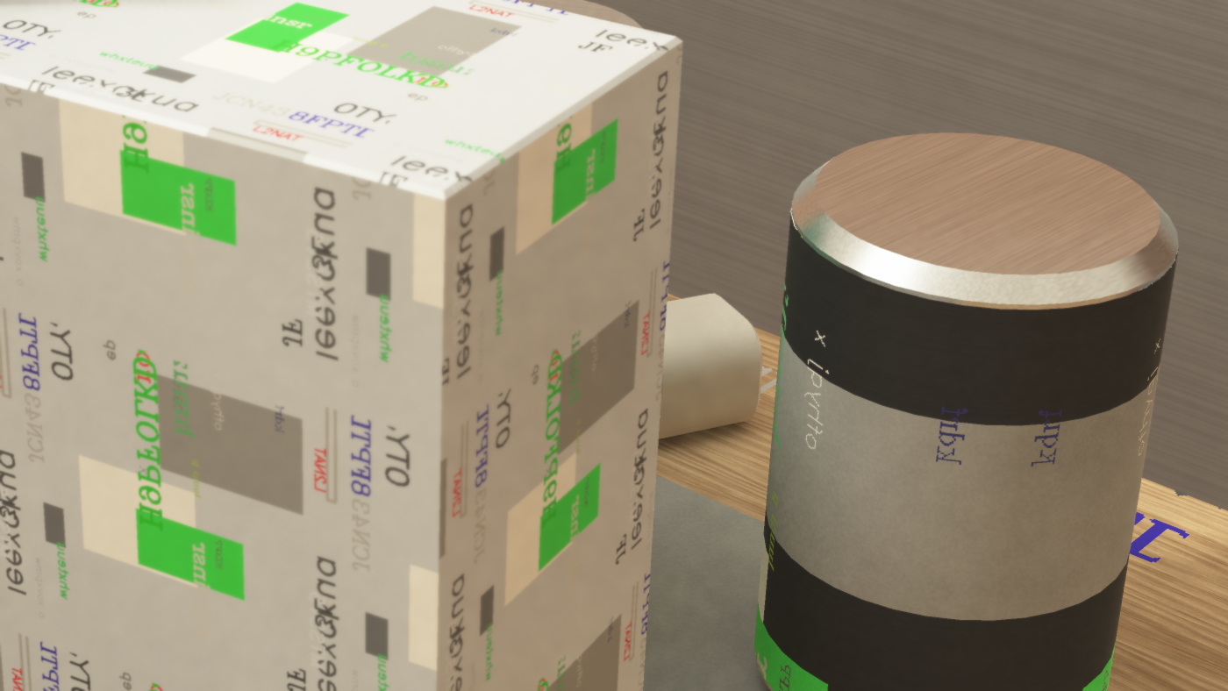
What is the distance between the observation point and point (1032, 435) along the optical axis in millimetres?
483

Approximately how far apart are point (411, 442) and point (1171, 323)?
54.0cm

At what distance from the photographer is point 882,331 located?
0.480m

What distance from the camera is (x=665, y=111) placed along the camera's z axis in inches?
15.15

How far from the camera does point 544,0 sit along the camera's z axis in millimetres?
518

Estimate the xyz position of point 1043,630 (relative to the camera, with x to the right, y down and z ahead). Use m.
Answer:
(0.083, 0.055, 0.505)

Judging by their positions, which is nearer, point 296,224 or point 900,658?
point 296,224

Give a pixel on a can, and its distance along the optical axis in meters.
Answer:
(960,417), 0.481 meters

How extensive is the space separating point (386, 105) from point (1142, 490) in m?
0.320

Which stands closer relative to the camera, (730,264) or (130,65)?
(130,65)

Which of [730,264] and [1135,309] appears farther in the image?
[730,264]

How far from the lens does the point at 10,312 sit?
37.5 cm

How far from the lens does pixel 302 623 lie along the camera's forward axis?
37.2 cm

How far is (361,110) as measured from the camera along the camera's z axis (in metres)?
0.353

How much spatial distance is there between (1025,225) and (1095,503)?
55 millimetres

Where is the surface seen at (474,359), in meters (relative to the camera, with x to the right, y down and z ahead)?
(-0.019, 0.002, 0.349)

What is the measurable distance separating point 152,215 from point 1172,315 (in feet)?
1.798

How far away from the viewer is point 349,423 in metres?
0.352
